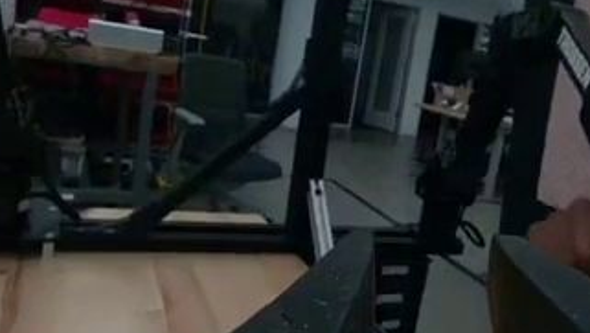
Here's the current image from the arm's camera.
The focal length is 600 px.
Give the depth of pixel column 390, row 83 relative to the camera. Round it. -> From the viewpoint of this photo, pixel column 390, row 83 is 18 ft away.
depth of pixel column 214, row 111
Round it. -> From where the picture was taken, pixel column 214, row 111 is about 11 ft away.
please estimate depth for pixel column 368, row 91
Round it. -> Along the camera's viewing axis, pixel column 368, row 91 is 18 ft out.
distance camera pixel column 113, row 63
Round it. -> From the viewpoint of this photo, pixel column 113, row 63 is 9 ft away.
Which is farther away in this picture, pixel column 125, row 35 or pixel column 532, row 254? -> Comparing how far pixel column 125, row 35 and pixel column 532, row 254 are from the camera, the farther is pixel column 125, row 35.
